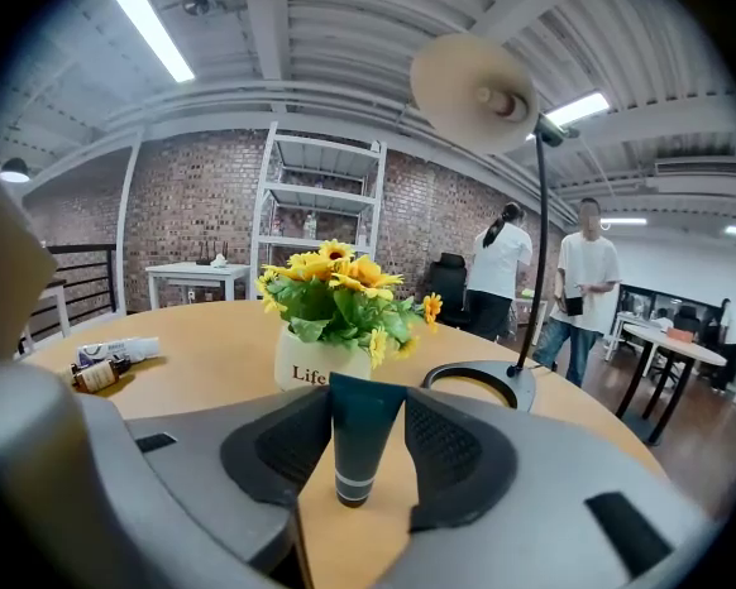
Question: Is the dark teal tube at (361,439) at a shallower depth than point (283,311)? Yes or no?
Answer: Yes

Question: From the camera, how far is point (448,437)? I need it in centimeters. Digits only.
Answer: 6.2

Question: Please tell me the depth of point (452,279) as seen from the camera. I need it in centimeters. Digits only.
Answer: 218.0

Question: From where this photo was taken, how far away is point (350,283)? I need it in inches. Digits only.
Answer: 6.5

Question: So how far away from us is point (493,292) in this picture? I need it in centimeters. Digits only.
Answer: 127.9

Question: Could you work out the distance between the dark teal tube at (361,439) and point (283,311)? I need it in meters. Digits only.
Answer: 0.121

